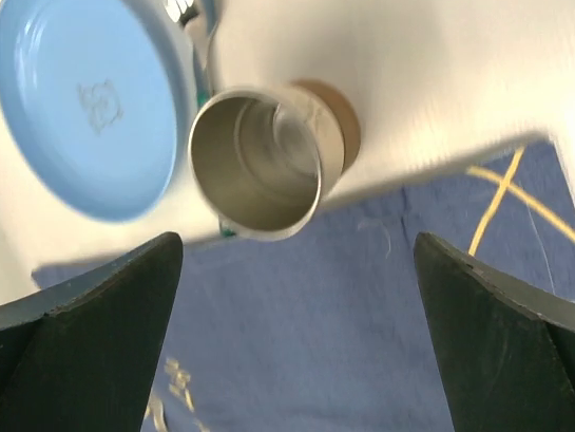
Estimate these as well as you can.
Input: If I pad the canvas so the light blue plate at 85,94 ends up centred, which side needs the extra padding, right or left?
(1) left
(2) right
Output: 1
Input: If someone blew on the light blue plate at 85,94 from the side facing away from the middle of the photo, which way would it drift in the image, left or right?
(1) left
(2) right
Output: 2
